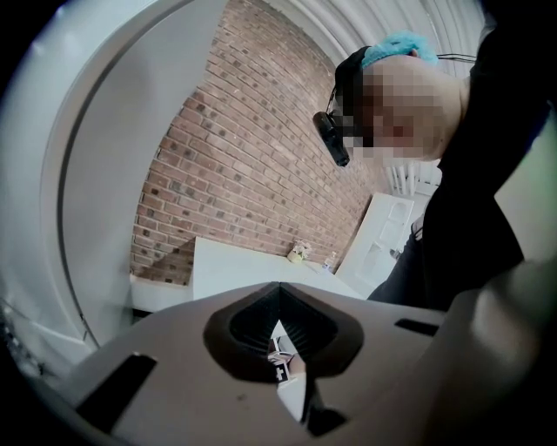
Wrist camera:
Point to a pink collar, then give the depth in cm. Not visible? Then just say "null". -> null
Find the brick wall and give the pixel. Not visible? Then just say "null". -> (x=260, y=157)
